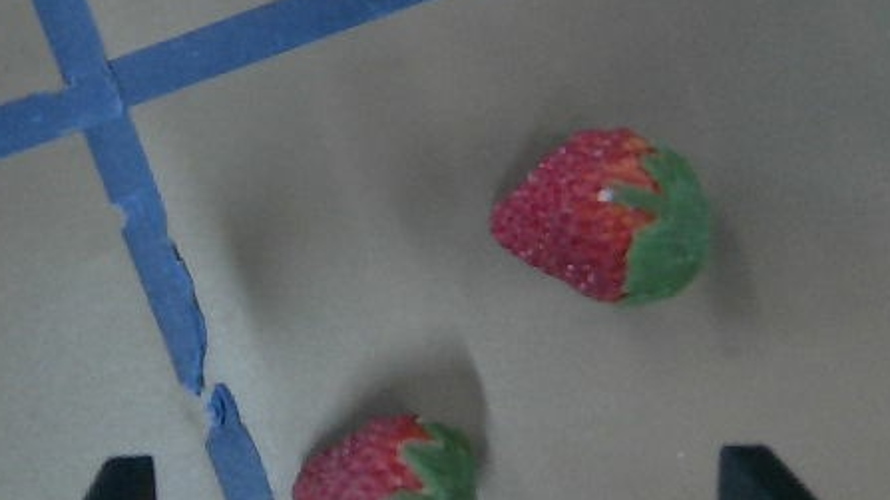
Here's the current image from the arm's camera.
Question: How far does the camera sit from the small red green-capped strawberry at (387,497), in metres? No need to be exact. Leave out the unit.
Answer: 0.16

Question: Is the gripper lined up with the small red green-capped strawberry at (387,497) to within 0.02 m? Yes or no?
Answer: yes

